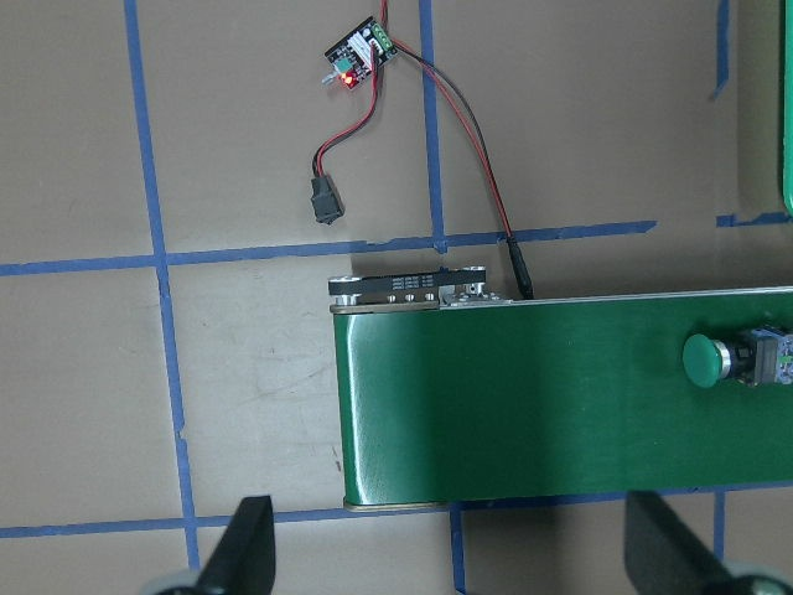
(1) If the green button at (700, 353) is the target, which direction of camera turn would correct the aim, left or right?
Solution: Right.
(2) Where should a robot be, left or right of the green button at (700, 353), to push it away from the side edge of the picture it's nearest?
Solution: Right.
